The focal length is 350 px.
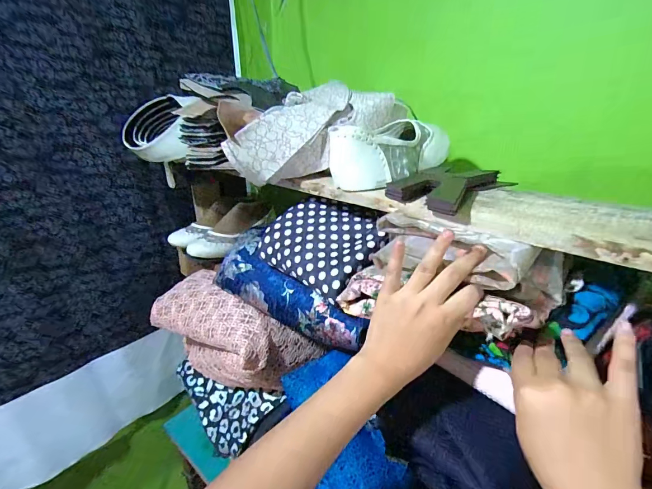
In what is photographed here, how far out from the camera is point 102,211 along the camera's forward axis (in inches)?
29.74

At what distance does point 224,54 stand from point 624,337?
0.914 m

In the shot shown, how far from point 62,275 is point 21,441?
38.2 centimetres

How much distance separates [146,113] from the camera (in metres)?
0.642

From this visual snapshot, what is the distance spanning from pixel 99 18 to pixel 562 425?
0.911 meters

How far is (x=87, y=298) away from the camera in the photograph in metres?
0.785

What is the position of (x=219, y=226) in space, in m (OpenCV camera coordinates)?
(-0.231, -0.039, 0.765)

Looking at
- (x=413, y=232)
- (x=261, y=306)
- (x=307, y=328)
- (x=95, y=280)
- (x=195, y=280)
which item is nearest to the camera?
(x=413, y=232)

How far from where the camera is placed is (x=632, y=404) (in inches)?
9.33

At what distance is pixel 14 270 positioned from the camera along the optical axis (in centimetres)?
68.0

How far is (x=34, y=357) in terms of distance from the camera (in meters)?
0.743

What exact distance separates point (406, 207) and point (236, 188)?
1.668 ft

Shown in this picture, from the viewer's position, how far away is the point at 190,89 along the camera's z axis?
544mm

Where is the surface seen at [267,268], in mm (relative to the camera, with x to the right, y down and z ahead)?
(-92, 38, 554)

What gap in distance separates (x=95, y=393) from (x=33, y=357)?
16.6 cm

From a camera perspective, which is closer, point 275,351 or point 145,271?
point 275,351

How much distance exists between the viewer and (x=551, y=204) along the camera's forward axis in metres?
0.409

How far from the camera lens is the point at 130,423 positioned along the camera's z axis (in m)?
0.931

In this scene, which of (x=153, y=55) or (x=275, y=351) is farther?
(x=153, y=55)

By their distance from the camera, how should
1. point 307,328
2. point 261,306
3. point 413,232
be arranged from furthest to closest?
point 261,306 → point 307,328 → point 413,232

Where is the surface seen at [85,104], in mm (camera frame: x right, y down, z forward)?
(-465, -269, 682)

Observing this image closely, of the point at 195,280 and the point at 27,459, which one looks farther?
the point at 27,459

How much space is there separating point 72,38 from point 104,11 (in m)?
0.080
